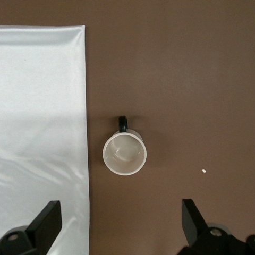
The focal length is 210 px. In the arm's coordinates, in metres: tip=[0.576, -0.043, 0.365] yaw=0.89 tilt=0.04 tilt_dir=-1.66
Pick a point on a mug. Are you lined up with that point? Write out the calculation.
Mug: pixel (124, 153)
Spot straight below the gripper: (133, 137)
Offset right in the picture ≈ -0.026 m
Offset up in the picture ≈ -0.058 m
Picture right, in the arm's axes = (cos(yaw), sin(yaw)) = (cos(0.89), sin(0.89)) = (0.629, 0.777)
Picture up, in the arm's axes = (-sin(yaw), cos(yaw)) = (-0.777, 0.629)
Move = offset right · picture right + offset up · picture up = -0.026 · (0.629, 0.777) + (-0.058) · (-0.777, 0.629) = (0.029, -0.057) m
New position = tip + move = (0.576, -0.043) + (0.029, -0.057) = (0.605, -0.100) m
Length of the move = √(0.029² + (-0.057)²) = 0.064 m
Lined up (within 0.02 m)? 0.064 ≥ 0.02, so no
